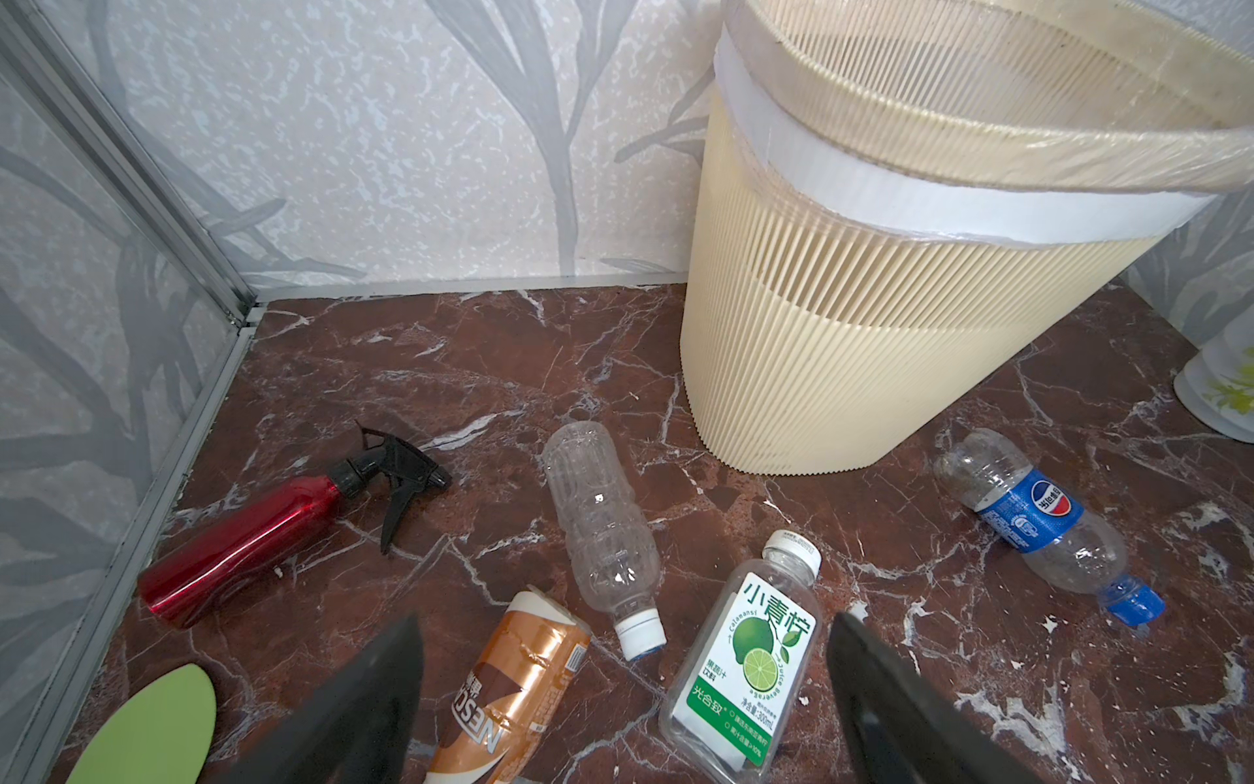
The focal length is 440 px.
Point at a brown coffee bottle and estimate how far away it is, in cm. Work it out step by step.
Pixel: (523, 685)
Edges: (466, 677), (549, 721)
Size in pixels = √((549 - 466)² + (721 - 677)²) = 94 px
Real size ≈ 5.5 cm
Distance from the camera = focal length · real size / size in pixels = 440 · 5.5 / 94 = 25.7 cm
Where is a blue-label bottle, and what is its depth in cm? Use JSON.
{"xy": [1030, 517], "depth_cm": 34.9}
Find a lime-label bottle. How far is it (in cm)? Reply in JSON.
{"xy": [746, 652], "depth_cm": 29.1}
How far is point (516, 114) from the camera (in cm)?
42.5
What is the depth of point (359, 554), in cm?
34.9
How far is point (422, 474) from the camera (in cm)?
36.9
